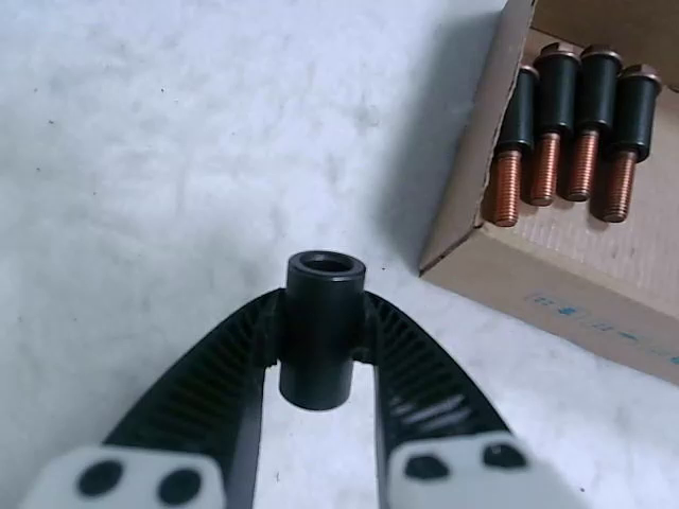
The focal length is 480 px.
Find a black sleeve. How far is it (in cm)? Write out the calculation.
Location: (321, 350)
Edges: (317, 409), (329, 252)
Size in pixels = sqrt((329 - 317)^2 + (409 - 252)^2) = 157 px
True size: about 4.2 cm
Depth = focal length * true size / size in pixels = 480 * 4.2 / 157 = 12.8 cm
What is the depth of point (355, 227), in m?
0.194
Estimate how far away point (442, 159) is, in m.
0.213
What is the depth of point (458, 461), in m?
0.081
